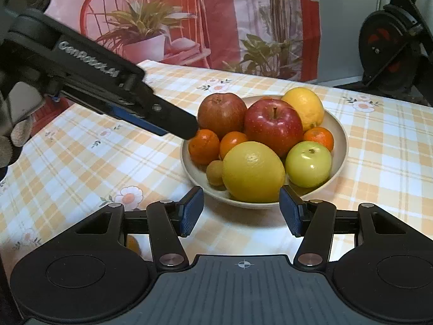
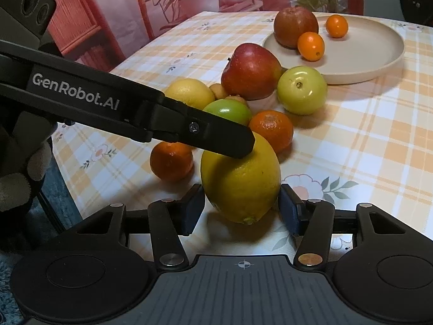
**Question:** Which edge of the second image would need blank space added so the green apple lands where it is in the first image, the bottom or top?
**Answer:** Top

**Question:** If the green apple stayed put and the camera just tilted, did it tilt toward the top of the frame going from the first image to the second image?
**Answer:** No

